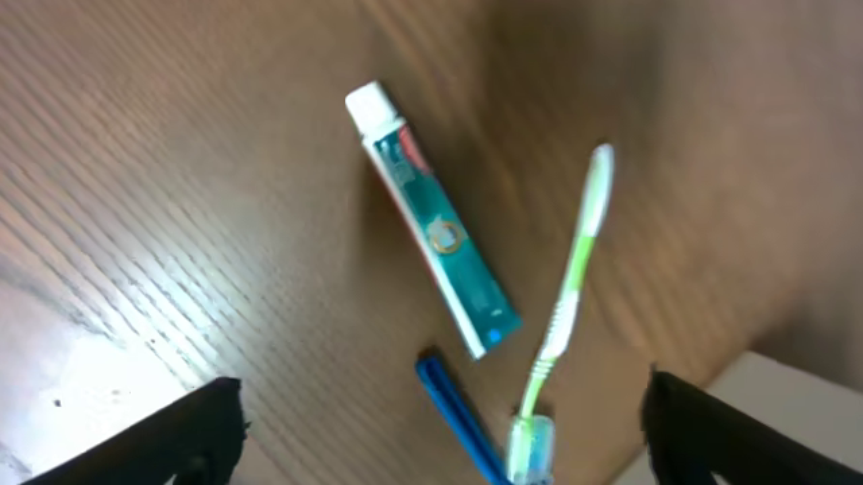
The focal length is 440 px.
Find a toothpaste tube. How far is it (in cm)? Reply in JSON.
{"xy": [487, 318], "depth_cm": 22.9}
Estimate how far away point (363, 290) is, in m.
0.222
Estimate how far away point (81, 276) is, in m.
0.191
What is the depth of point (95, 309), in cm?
19.4
